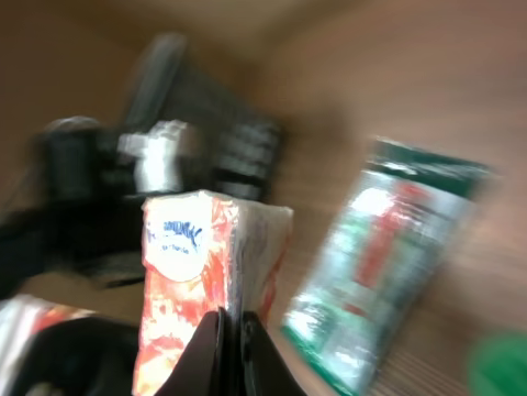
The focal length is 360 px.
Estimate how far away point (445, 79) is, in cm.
43.0
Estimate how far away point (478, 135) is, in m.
0.372
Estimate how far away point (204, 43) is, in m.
0.923
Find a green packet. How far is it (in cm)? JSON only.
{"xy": [403, 213], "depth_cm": 40.1}
